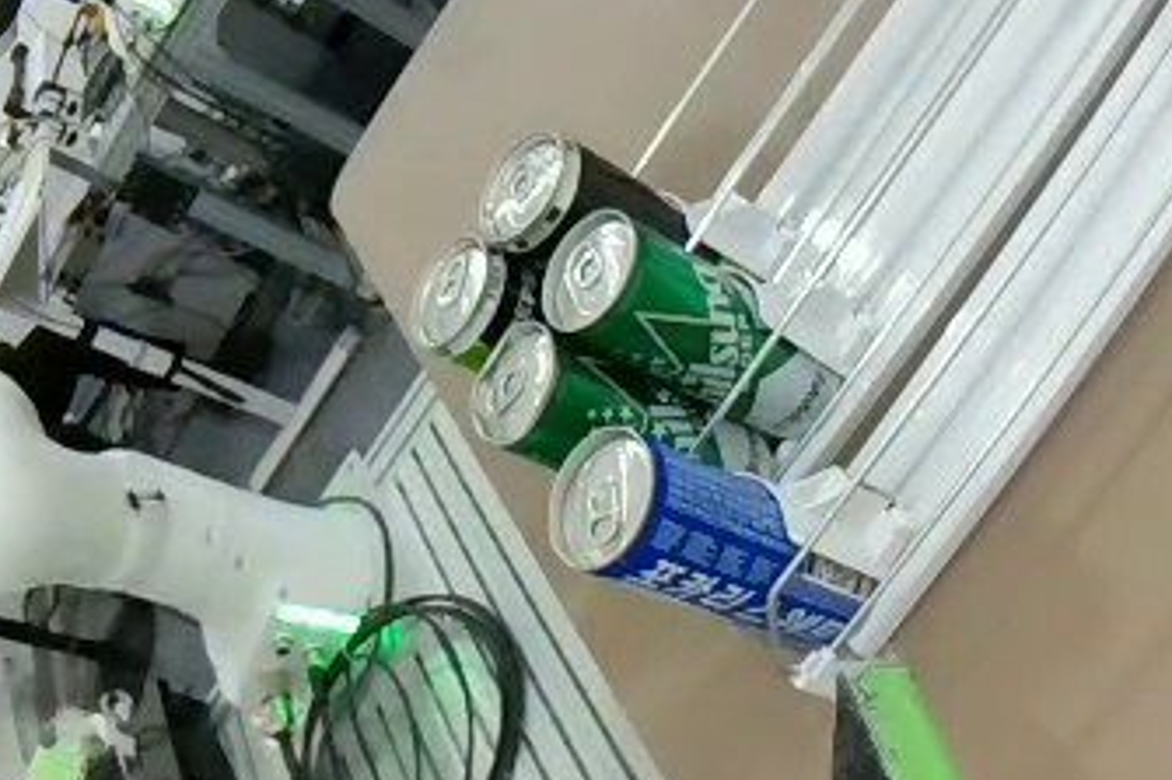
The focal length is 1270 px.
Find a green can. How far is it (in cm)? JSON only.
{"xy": [666, 316], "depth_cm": 48.4}
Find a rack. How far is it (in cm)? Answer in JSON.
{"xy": [1026, 127], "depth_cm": 51.8}
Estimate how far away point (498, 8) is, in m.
0.963
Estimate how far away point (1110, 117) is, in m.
0.486
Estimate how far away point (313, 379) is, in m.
3.030
